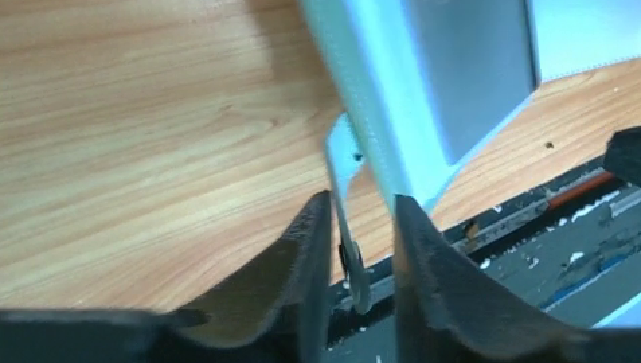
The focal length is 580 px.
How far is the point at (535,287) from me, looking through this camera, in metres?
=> about 0.335 metres
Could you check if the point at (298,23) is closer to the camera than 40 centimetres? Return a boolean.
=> true
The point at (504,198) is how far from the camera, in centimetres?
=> about 27.5 centimetres
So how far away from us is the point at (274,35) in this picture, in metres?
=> about 0.171 metres
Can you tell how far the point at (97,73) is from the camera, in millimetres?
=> about 152 millimetres
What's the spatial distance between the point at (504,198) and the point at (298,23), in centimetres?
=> about 15.0 centimetres
